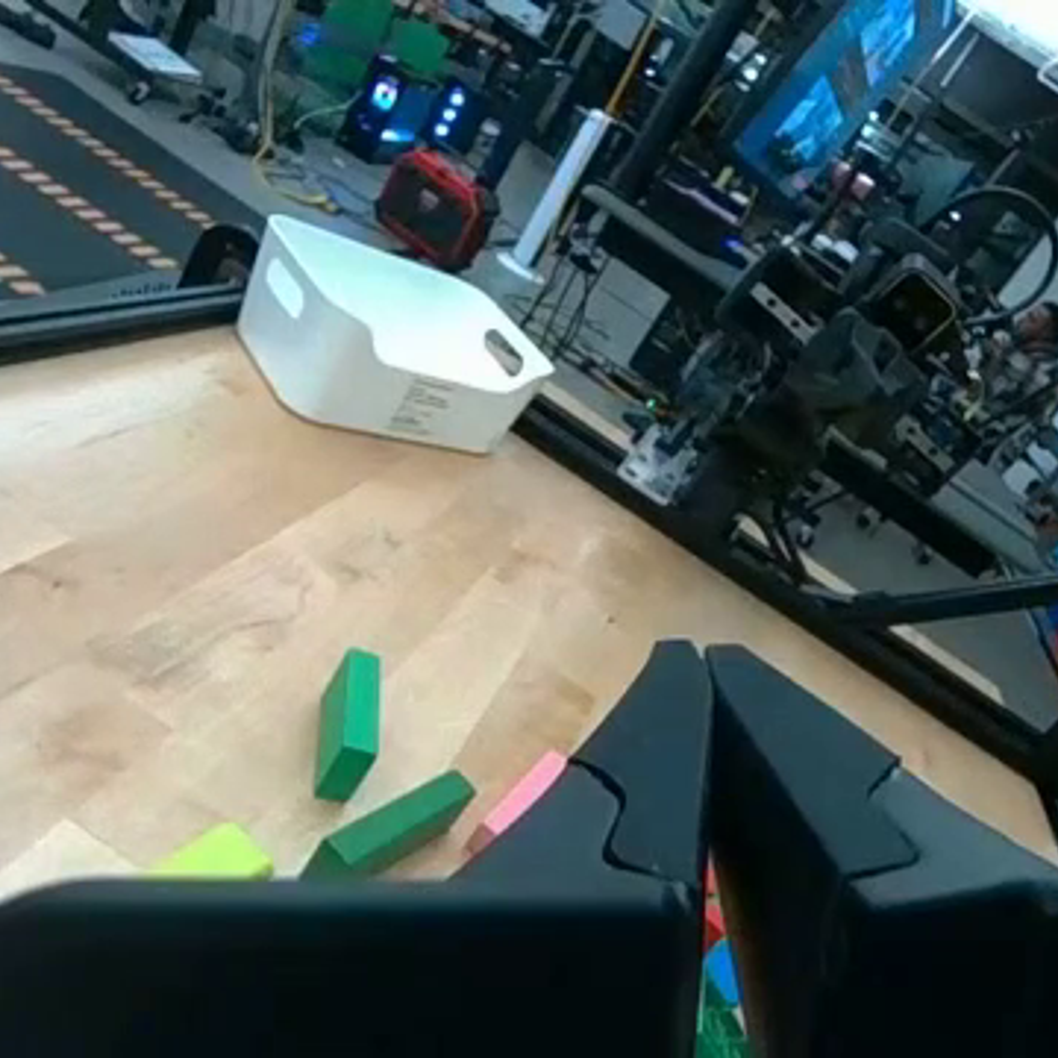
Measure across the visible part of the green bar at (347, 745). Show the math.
Real span ≈ 6.3 cm
Opposite edges: (342, 802), (357, 649)
Apparent span = √((357 - 342)² + (802 - 649)²) = 154 px
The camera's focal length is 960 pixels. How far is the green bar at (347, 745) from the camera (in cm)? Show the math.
Distance = focal length · real span / apparent span = 960 · 6.3 / 154 = 39.3 cm
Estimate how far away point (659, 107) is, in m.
1.285
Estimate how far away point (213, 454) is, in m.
0.519
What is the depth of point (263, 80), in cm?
435.5
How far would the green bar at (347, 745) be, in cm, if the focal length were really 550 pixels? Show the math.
Distance = focal length · real span / apparent span = 550 · 6.3 / 154 = 22.5 cm
